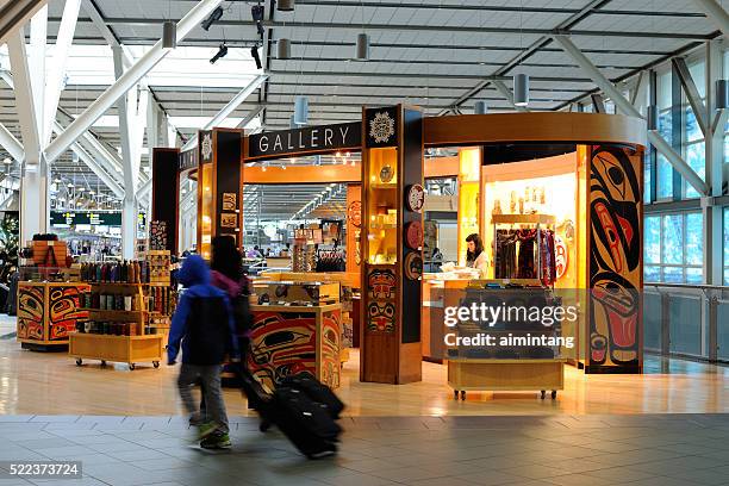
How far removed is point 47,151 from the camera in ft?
48.8

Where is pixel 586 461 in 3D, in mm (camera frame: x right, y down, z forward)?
(1374, 1352, 5773)

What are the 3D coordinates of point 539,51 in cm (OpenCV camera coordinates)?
(355, -389, 1898)

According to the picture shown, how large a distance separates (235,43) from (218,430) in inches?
536

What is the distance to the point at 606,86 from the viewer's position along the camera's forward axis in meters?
17.8

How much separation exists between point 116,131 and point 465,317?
23.0 meters

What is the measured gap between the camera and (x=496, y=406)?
26.7 ft

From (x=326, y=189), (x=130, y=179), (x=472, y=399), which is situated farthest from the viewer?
(x=326, y=189)

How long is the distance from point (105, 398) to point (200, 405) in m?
1.15

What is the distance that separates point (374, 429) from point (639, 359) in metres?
4.74

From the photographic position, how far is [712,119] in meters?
18.4

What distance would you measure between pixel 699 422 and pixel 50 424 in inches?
192

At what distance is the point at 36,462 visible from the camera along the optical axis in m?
5.44

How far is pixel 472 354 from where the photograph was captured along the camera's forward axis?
847 cm

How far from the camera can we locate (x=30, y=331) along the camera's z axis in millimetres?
12039

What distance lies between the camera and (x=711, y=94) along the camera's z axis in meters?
18.2

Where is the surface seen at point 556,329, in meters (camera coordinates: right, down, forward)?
(1.78, 0.80, 8.62)

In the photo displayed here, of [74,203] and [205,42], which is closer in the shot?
[205,42]

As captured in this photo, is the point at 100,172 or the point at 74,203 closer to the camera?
the point at 100,172

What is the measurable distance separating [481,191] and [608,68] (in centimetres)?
926

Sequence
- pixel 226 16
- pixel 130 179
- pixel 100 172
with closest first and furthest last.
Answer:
pixel 226 16, pixel 130 179, pixel 100 172

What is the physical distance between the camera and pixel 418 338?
9.71m

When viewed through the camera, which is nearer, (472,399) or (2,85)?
(472,399)
